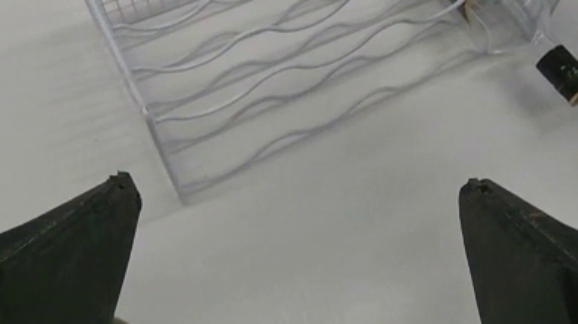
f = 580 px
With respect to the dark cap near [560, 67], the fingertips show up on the left side of the frame.
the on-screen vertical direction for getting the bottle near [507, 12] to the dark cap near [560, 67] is down
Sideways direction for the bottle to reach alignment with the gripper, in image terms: left.
